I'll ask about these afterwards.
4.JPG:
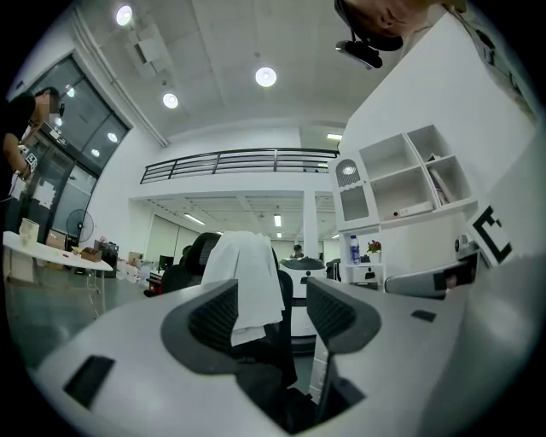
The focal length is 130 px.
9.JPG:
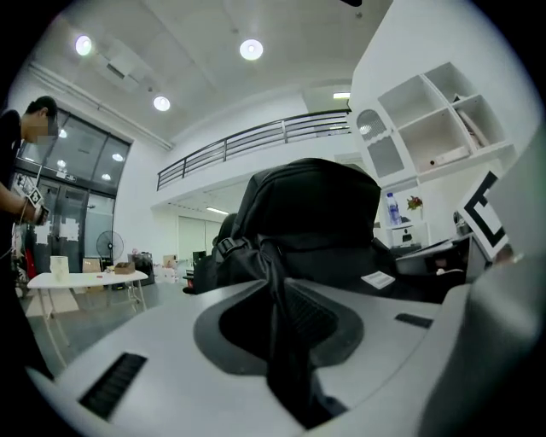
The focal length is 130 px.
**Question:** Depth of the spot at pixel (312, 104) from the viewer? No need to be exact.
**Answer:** 3.0 m

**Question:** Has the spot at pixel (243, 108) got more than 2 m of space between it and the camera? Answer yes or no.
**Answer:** yes

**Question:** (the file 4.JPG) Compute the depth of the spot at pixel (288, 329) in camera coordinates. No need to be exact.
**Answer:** 0.4 m

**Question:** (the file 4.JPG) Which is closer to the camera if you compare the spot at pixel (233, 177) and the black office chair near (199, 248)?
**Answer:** the black office chair near (199, 248)

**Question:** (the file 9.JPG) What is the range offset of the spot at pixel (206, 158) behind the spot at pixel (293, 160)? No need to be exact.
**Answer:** 0.8 m

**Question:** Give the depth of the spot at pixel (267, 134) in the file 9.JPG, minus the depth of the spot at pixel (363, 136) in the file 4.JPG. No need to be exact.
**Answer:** 1.0 m

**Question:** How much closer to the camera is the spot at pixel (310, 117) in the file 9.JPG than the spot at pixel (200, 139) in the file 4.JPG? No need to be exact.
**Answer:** 1.1 m

